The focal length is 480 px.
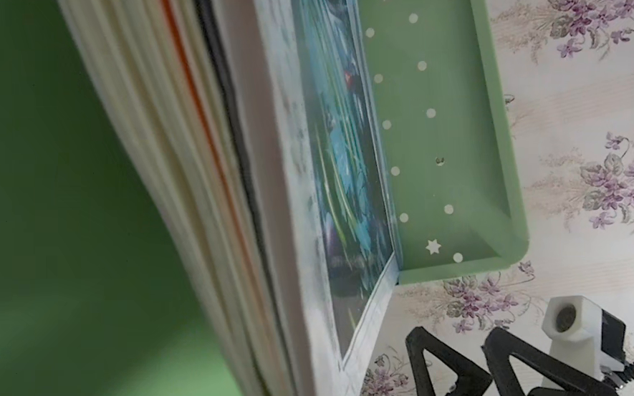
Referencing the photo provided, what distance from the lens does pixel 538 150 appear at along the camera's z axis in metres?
0.63

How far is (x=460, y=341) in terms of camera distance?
720mm

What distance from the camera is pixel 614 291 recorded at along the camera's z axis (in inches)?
24.99

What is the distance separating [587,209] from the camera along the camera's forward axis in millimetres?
627

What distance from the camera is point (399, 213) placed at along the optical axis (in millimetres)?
328

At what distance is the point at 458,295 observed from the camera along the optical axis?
0.71 meters

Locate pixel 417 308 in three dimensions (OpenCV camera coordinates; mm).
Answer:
(153, 159, 733)

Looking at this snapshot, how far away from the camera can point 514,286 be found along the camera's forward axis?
677mm

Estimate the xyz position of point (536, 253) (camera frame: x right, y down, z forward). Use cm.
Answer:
(30.3, 7.2, 66.0)

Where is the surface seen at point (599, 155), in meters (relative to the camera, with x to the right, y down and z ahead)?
(0.362, -0.050, 0.610)

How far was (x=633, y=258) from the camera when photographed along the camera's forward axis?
619mm

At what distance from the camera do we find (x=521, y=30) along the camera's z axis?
61.1 cm

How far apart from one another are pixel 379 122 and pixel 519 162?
39.0 cm

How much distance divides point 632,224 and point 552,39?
0.24 meters

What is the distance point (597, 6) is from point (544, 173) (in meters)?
0.20
